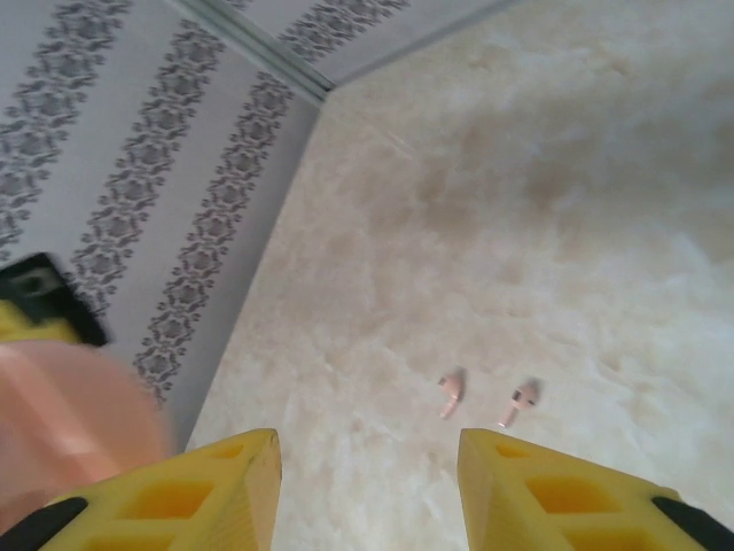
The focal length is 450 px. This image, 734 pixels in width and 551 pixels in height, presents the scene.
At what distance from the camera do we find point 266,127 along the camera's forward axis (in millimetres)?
778

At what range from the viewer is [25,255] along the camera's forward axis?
607mm

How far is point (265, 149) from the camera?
0.782 meters

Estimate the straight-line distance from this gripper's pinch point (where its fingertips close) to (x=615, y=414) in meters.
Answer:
0.210

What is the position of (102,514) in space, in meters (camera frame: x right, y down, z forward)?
(-0.036, 0.032, 0.061)

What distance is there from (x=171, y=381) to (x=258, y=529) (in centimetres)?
72.9

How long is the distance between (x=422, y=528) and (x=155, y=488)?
29.1cm

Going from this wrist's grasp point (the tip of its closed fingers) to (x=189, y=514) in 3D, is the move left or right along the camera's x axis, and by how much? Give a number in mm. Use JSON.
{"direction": "left", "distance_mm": 29}

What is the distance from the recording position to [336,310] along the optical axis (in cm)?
50.2

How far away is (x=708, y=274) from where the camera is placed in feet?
0.777

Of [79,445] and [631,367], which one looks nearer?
[79,445]

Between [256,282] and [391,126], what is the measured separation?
1.045ft

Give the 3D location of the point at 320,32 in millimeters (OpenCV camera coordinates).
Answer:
(-70, -372, 674)

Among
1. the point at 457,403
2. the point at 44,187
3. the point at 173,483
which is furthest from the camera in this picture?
the point at 44,187

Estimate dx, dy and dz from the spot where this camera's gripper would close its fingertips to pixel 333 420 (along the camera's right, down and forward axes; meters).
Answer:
(-0.034, 0.100, 0.342)

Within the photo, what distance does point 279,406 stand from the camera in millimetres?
521

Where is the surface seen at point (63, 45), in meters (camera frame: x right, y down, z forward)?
(-0.412, -0.318, 0.605)

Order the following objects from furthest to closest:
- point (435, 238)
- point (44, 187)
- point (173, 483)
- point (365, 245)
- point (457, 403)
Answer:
point (44, 187), point (365, 245), point (435, 238), point (457, 403), point (173, 483)

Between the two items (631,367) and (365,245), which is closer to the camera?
(631,367)

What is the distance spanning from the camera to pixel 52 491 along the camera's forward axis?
7.8cm

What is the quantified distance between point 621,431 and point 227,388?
1.748 ft

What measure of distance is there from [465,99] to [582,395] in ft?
1.046

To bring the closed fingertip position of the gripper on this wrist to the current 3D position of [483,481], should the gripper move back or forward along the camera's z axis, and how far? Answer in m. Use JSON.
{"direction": "back", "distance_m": 0.019}

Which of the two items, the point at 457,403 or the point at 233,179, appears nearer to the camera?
the point at 457,403

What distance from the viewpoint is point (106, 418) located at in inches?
3.13

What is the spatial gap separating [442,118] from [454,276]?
7.61 inches

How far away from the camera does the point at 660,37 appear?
12.20 inches
